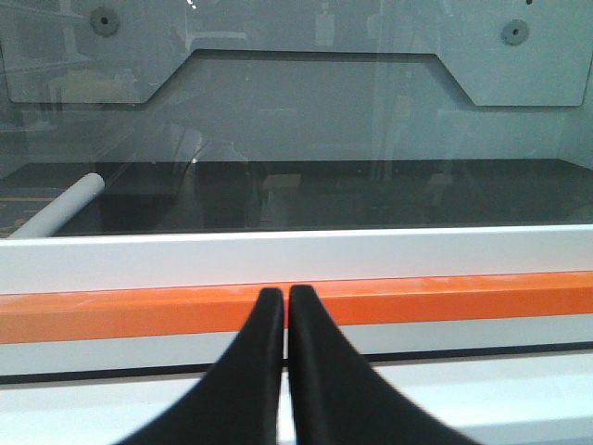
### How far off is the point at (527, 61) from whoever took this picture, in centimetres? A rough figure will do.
100

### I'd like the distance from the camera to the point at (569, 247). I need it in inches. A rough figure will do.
13

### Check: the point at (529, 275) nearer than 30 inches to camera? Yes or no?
Yes

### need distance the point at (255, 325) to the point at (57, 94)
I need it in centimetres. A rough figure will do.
96

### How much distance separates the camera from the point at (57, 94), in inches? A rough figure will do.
36

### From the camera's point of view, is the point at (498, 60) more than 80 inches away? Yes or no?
No

